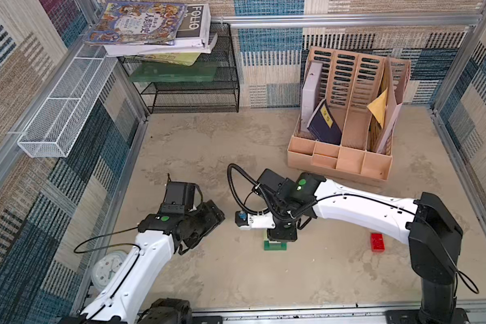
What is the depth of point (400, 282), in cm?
82.3
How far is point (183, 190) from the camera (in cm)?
67.1
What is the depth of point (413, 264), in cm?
49.8
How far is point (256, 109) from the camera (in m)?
1.258
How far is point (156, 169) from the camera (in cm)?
106.3
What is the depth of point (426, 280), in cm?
51.2
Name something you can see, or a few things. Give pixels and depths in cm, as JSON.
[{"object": "pale pink folder in organizer", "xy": [384, 146], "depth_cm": 95.2}, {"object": "pink desk file organizer", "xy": [351, 104], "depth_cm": 118.0}, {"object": "yellow envelope", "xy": [377, 108], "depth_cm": 88.0}, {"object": "black wire shelf rack", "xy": [209, 81], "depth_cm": 95.2}, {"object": "dark purple book", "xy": [323, 125], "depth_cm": 104.3}, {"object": "white book in organizer", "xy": [311, 88], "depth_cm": 99.2}]
